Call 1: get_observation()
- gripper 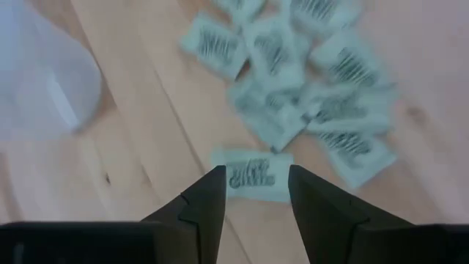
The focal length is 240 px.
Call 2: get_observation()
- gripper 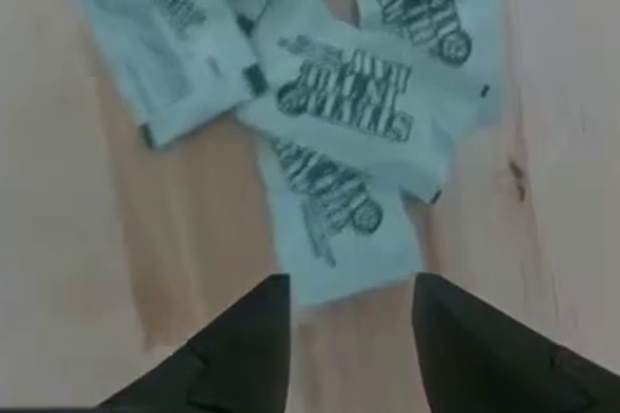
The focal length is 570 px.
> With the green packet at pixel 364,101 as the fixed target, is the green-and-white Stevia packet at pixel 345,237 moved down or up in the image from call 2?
up
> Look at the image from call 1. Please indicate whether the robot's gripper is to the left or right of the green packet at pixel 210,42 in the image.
right
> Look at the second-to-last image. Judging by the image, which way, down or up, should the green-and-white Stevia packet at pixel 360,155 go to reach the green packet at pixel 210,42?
up
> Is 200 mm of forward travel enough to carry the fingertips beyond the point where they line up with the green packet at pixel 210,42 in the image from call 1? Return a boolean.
true
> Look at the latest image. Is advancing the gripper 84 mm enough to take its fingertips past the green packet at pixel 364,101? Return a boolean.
true
